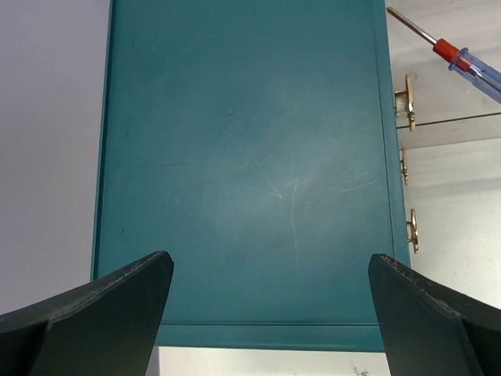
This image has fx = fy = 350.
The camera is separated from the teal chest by 9.6 in.
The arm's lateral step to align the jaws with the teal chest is 0.7 in to the left.
